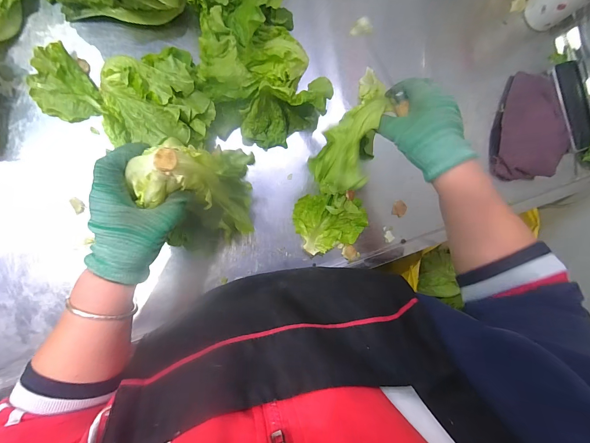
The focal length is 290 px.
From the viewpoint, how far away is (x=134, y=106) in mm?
366

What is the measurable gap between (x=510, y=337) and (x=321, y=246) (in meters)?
0.290

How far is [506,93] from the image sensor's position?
1.777ft

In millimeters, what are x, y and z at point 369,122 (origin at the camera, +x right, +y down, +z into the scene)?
(90, -118, 354)

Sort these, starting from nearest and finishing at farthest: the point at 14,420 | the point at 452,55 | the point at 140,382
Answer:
the point at 140,382 < the point at 14,420 < the point at 452,55

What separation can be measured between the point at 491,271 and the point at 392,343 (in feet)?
0.601

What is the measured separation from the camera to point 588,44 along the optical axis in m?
0.576

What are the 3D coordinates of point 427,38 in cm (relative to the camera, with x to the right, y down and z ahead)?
(36.0, -49.3, 81.2)

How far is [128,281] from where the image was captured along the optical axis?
0.281 meters

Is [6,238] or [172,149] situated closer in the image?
[172,149]

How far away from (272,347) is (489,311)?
24.0 centimetres

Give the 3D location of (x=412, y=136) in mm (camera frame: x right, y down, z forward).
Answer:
(129, -92, 323)

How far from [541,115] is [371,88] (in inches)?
12.47

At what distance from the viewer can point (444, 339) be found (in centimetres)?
20.4

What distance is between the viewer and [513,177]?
528 millimetres

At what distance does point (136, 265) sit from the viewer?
278 mm

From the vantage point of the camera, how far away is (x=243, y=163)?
34.7 cm

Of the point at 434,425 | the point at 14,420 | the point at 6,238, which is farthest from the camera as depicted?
the point at 6,238

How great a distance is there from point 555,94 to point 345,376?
2.081 feet

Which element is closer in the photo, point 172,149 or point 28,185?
point 172,149

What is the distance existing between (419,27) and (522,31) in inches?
12.57

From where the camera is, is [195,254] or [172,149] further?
[195,254]

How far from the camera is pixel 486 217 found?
0.300m
